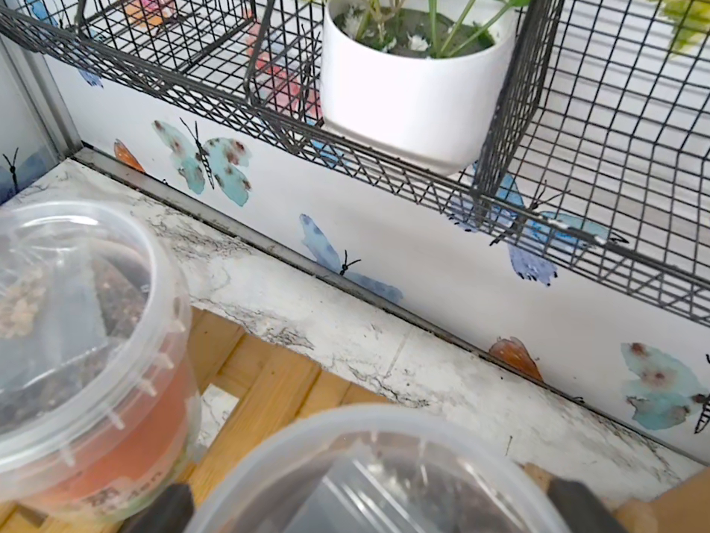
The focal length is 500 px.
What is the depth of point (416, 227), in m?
0.474
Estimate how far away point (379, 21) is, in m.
0.231
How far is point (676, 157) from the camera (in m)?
0.322
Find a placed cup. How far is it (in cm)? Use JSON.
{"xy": [21, 388], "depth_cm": 10.5}
